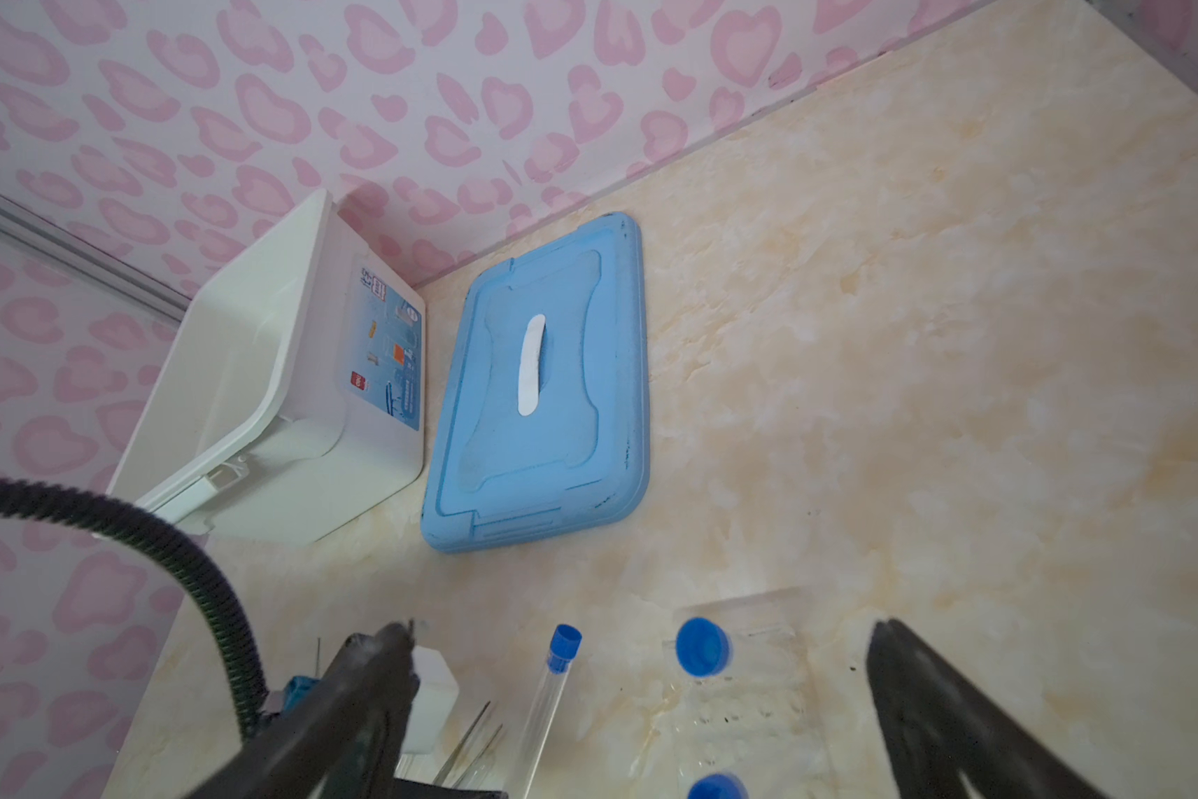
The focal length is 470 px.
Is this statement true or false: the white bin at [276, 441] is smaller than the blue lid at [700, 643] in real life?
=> false
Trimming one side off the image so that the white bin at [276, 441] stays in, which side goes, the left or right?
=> right
